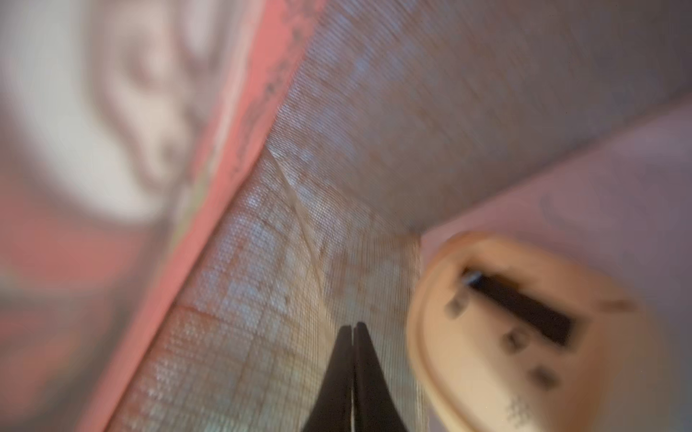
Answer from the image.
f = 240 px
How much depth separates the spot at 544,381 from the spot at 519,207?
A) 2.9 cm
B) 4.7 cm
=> B
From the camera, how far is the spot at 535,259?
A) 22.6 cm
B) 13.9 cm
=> B
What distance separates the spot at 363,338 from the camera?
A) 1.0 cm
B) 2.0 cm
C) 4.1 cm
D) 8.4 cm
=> D
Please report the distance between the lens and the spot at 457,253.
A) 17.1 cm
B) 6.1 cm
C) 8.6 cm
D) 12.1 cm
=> A
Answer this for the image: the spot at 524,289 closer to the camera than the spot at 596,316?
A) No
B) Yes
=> A
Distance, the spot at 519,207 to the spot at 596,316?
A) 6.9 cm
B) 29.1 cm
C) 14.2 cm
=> A
